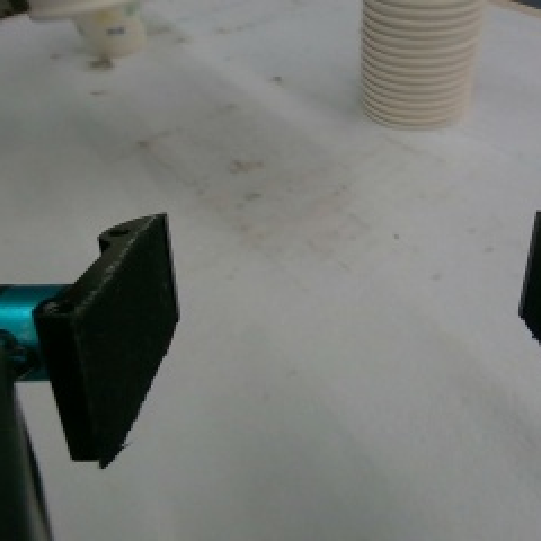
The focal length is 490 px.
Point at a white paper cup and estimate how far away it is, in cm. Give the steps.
Position in the image: (109, 28)
Opposite edges: (87, 39), (143, 23)
Size in pixels = sqrt((143 - 87)^2 + (39 - 23)^2) = 58 px
Actual size: about 4.8 cm
Distance = focal length * actual size / size in pixels = 490 * 4.8 / 58 = 40.6 cm
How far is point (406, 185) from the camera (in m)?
0.27
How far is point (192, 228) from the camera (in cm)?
25.6
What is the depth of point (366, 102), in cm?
32.5
